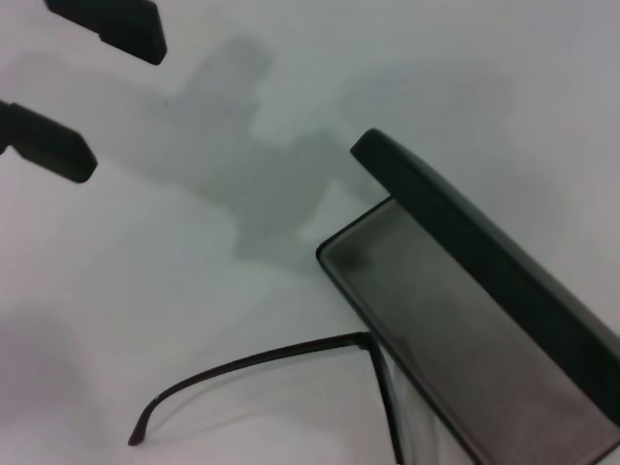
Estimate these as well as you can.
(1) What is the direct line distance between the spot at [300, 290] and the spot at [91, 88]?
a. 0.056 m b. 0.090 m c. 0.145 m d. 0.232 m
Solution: d
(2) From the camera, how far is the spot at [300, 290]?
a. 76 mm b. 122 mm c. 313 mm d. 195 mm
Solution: c
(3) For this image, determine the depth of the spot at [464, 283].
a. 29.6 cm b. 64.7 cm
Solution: a
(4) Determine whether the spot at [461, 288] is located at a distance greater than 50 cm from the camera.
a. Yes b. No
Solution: b
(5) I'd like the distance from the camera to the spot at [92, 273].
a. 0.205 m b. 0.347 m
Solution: b
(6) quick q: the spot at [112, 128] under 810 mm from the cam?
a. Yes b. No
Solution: a
